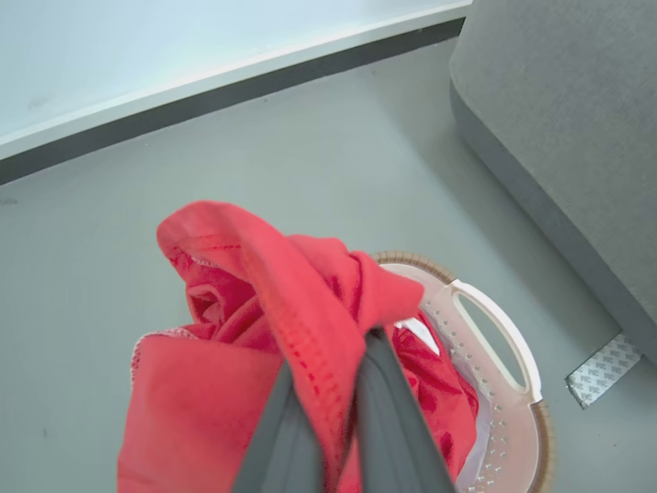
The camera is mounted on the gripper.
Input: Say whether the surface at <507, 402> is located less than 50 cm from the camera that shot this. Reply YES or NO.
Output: YES
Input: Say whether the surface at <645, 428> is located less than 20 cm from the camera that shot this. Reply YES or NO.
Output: NO
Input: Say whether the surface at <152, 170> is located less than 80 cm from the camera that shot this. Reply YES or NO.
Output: YES
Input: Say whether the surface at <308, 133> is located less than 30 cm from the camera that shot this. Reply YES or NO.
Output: NO
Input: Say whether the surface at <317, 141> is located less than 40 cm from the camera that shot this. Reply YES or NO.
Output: NO
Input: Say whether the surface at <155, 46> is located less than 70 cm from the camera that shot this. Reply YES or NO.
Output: YES
